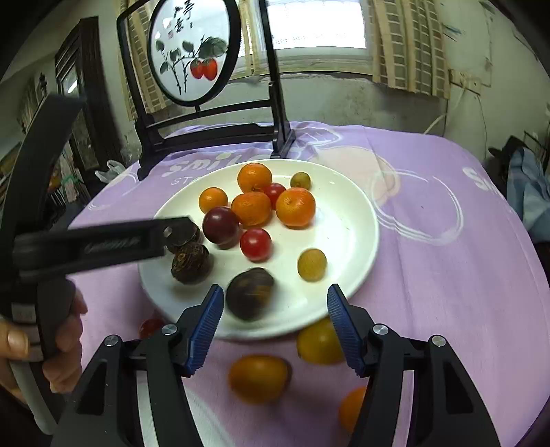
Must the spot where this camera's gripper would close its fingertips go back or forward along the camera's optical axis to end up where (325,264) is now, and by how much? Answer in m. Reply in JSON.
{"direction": "forward", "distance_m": 0.045}

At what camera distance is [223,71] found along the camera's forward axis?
263 millimetres

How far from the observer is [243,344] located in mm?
153

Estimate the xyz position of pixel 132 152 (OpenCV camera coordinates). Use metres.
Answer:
(-1.044, -0.593, 1.197)

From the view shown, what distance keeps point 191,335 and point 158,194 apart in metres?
0.338

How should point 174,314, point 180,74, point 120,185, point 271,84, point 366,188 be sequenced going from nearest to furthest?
point 174,314, point 366,188, point 271,84, point 180,74, point 120,185

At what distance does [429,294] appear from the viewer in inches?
5.96

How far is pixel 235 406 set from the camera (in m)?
0.116

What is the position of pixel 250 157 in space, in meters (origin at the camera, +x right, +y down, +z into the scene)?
(-0.049, -0.144, 0.379)

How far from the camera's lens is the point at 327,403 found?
0.369ft

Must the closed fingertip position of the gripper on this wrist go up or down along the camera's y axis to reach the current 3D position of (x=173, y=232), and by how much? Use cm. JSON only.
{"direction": "up", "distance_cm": 3.7}

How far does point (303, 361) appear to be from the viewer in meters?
0.139

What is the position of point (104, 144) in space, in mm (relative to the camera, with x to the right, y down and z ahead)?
(-1219, -639, 1033)

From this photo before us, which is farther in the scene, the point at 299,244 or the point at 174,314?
the point at 299,244

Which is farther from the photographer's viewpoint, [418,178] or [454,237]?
[418,178]

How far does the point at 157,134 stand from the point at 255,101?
0.300m

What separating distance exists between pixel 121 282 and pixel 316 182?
11.22 inches

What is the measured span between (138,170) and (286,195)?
421 millimetres

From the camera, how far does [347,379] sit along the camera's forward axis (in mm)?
123

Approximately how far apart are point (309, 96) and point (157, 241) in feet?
3.218

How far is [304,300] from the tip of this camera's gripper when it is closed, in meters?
0.048

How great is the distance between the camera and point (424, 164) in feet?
0.945

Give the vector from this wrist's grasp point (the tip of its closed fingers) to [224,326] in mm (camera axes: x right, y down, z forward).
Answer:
(-41, 36, 23)

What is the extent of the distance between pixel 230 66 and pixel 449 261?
1.314 feet

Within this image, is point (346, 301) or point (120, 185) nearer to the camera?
point (346, 301)

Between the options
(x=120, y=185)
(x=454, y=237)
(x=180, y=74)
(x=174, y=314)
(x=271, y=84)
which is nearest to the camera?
(x=174, y=314)

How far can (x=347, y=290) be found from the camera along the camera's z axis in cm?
14.1
